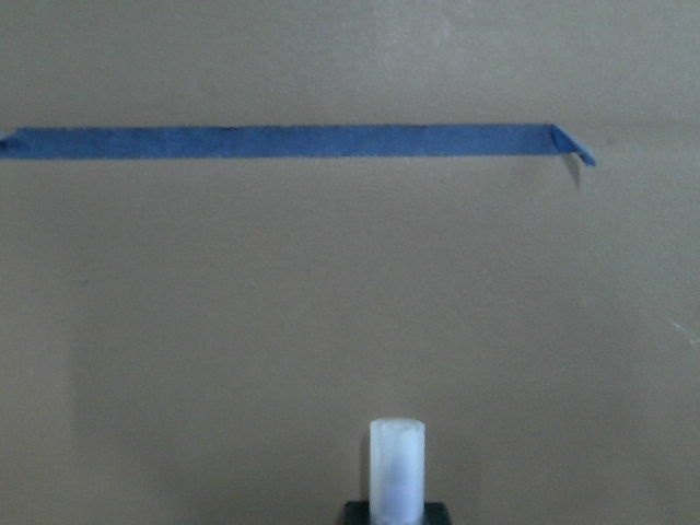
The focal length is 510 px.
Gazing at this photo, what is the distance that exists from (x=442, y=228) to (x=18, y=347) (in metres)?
0.14

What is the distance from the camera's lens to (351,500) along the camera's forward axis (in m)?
0.16

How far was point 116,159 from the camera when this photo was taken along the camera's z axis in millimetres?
159

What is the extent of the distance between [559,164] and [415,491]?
110 millimetres

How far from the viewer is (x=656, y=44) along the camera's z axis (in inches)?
6.39

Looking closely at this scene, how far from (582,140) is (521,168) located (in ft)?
0.07

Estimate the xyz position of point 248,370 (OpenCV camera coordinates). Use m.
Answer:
(-0.032, 0.034, 0.158)

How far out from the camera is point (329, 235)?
0.522 ft

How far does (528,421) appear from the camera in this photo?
6.25 inches

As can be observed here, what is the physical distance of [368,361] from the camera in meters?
0.16

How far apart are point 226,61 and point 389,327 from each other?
98mm

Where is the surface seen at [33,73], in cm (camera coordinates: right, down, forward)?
(-10.0, -5.9, 15.9)

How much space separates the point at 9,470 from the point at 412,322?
134mm

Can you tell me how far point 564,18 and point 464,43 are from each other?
3.4cm

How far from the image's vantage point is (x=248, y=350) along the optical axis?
0.16 m

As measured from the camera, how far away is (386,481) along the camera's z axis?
5.71 inches

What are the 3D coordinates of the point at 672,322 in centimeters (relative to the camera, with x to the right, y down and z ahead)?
(10.2, 2.0, 16.0)

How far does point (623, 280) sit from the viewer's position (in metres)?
0.16
